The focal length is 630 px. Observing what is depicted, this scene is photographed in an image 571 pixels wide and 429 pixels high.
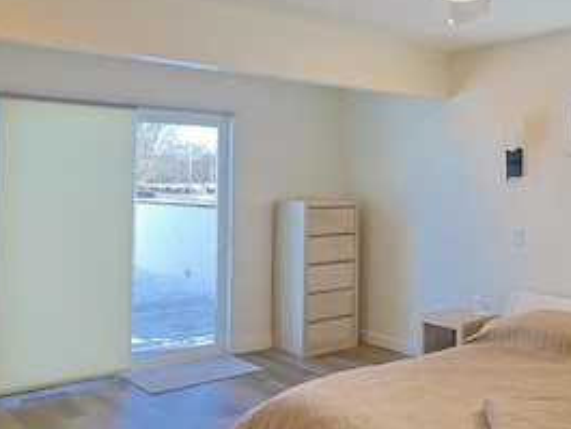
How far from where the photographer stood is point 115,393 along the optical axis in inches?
178

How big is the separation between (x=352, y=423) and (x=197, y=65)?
218 centimetres

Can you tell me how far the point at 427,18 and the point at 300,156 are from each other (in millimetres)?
2196

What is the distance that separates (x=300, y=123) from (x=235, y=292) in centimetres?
158

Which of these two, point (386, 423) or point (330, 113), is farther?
point (330, 113)

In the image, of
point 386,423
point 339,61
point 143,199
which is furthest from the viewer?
point 143,199

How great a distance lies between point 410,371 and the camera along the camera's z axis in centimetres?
321

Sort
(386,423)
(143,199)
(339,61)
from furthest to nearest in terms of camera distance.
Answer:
(143,199), (339,61), (386,423)

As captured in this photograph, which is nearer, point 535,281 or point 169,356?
point 535,281

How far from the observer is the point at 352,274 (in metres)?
5.58

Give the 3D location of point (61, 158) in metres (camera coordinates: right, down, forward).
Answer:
(-1.50, -0.40, 4.57)

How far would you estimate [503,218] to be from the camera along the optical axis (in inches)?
175

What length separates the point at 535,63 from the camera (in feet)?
13.6

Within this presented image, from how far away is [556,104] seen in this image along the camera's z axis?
403 cm

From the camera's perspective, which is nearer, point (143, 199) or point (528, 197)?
point (528, 197)

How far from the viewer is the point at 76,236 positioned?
468 centimetres

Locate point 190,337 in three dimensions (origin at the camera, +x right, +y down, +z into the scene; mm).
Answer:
(-733, 988, 5396)

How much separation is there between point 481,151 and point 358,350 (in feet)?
6.71

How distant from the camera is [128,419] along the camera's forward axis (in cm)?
407

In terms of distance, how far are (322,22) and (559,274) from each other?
2.31m

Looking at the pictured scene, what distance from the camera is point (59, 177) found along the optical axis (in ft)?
15.0

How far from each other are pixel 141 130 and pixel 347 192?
6.54ft

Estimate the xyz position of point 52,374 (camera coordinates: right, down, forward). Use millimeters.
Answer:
(-1540, 1066, 4643)
